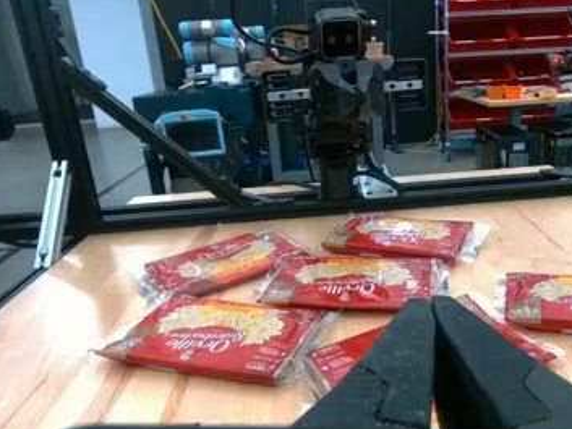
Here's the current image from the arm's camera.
In the depth comparison of pixel (352, 326) and pixel (439, 208), the closer one is pixel (352, 326).
The distance from the camera to pixel (533, 382) is 6 centimetres.
The range from the camera to pixel (415, 222) is 64 centimetres.
